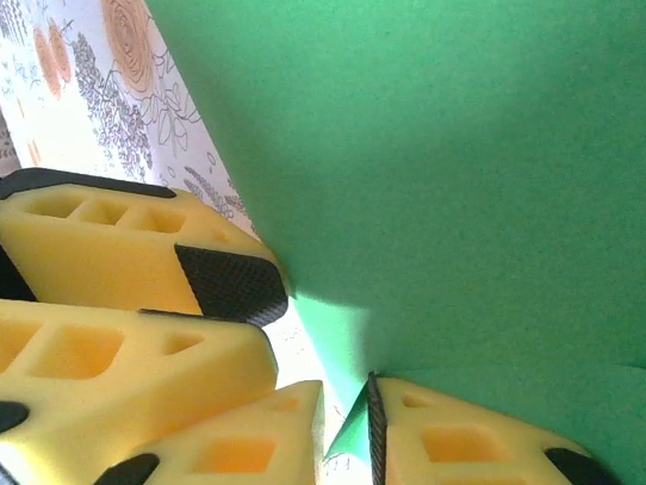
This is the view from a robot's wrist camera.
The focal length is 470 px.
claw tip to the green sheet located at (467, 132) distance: 2.3 in.
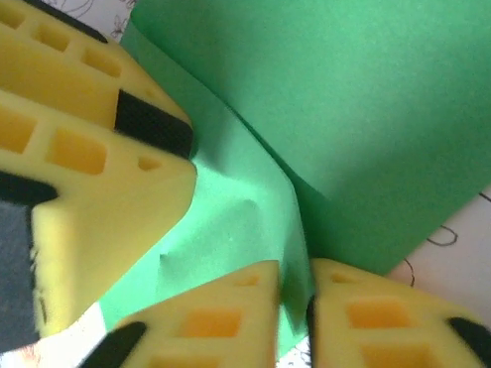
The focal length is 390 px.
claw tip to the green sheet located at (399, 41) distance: 2.3 in.
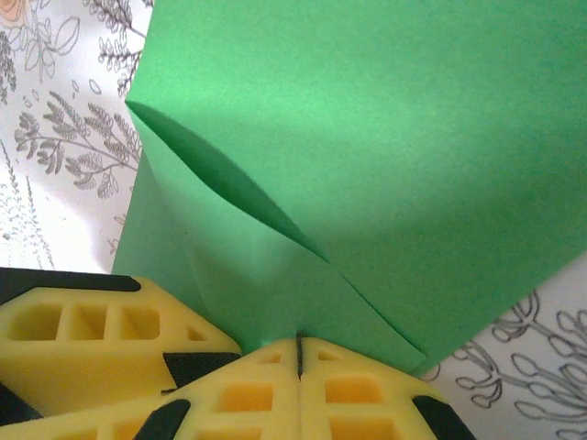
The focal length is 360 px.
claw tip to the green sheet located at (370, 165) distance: 2.1 in.
